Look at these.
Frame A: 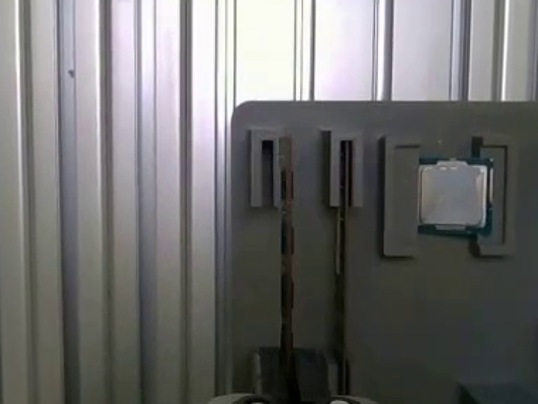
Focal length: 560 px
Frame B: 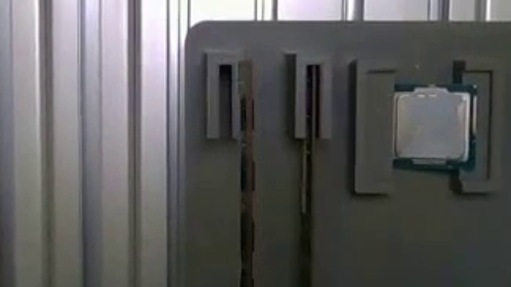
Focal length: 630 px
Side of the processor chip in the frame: right.
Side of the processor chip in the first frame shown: right.
